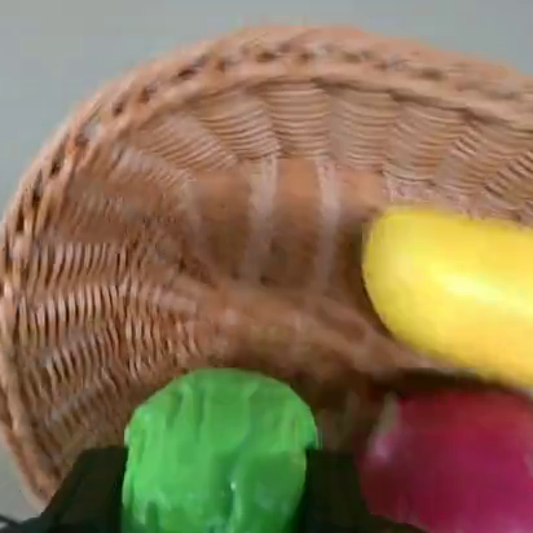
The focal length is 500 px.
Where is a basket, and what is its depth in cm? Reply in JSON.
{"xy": [177, 237], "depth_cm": 24.1}
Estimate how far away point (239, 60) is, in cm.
16.5
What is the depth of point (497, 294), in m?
0.183
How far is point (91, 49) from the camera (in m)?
0.230
